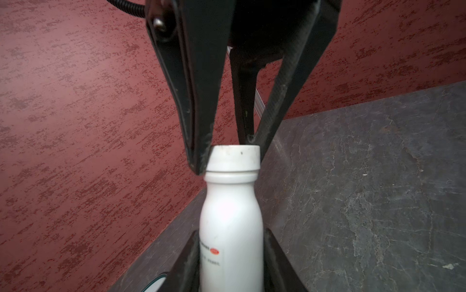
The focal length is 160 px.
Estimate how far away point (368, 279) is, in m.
0.18
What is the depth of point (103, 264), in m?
0.43
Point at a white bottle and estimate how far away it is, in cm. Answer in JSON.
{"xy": [230, 224], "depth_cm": 7.4}
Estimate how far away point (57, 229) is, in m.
0.38
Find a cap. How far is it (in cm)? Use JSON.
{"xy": [230, 157], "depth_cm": 7.4}
